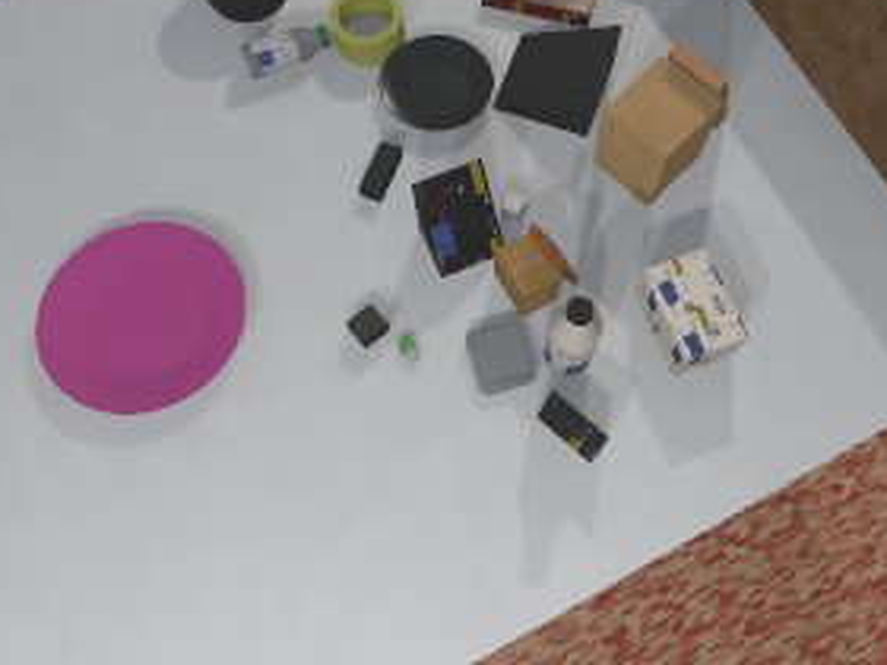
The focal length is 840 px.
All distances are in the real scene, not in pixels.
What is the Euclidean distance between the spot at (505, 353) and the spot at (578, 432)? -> 0.14m.
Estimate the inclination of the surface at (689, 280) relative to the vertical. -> 90 deg.
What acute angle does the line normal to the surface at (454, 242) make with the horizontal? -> 33 deg.
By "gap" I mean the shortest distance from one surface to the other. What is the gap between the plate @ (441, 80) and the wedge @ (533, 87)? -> 0.02m.
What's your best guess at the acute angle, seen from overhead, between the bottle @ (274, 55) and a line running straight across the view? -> 23 deg.
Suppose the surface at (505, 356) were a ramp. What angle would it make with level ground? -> 1 deg.
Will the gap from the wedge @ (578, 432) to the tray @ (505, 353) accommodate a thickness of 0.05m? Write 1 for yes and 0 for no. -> 0
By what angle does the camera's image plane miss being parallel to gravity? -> 71 deg.
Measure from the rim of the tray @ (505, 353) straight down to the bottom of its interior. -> 0.01m.
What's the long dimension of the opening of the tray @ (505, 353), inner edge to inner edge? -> 0.08m.
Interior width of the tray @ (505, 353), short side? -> 0.07m.
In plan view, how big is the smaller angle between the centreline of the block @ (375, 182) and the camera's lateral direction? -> 69 deg.
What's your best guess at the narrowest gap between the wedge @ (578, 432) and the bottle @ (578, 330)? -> 0.04m.
